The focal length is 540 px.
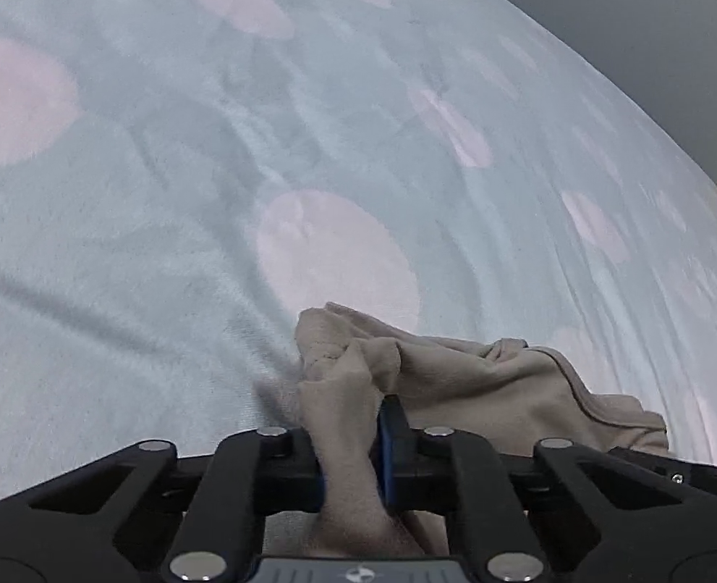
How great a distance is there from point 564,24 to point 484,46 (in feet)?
4.428

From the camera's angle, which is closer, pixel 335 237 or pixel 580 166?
pixel 335 237

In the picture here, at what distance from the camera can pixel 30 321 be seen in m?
0.132

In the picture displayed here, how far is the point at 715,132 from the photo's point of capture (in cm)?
186.0

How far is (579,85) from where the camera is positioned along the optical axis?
759mm

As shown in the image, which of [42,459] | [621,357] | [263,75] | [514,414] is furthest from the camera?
[621,357]

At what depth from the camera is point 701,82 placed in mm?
1703

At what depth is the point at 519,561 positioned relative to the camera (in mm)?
61

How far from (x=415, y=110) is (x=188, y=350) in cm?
24.3

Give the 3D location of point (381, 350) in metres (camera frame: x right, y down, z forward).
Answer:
(0.007, 0.018, 0.162)

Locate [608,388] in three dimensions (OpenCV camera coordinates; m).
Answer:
(0.141, 0.055, 0.281)

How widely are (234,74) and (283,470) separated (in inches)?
8.35

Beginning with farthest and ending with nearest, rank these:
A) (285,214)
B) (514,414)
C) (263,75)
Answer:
1. (263,75)
2. (285,214)
3. (514,414)

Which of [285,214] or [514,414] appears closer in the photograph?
[514,414]

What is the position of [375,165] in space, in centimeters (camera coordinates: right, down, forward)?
(0.8, -6.4, 27.2)

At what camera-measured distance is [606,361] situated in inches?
11.65

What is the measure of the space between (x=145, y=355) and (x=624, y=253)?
1.301 feet

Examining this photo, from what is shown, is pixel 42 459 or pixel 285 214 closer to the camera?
pixel 42 459

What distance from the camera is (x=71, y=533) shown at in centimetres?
6.1

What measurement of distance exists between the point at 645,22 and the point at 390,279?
1924mm

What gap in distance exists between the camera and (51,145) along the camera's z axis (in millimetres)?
166

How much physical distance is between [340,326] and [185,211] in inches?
2.79

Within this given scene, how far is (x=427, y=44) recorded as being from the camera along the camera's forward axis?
1.449 feet
